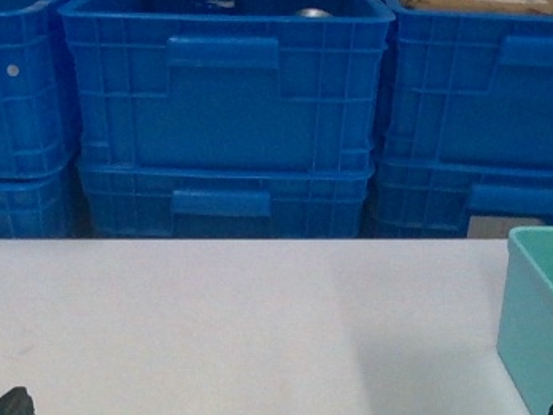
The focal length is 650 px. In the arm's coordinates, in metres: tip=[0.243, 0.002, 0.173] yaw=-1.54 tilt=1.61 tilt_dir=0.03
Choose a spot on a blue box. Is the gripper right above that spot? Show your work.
Blue box: at (536, 314)
Spot straight below the gripper: below the picture
Offset right in the picture ≈ 0.180 m
Offset up in the picture ≈ 0.271 m
Picture right, in the arm's axes = (cos(yaw), sin(yaw)) = (cos(-1.54), sin(-1.54)) = (0.031, -1.000)
Picture up, in the arm's axes = (-sin(yaw), cos(yaw)) = (1.000, 0.031)
Move = offset right * picture right + offset up * picture up = 0.180 * (0.031, -1.000) + 0.271 * (1.000, 0.031) = (0.277, -0.172) m
Target = tip + move = (0.243, 0.002) + (0.277, -0.172) = (0.520, -0.170) m
Distance to move = sqrt(0.277^2 + (-0.172)^2) = 0.326 m
Lined up (within 0.02 m)? 0.326 >= 0.02, so no
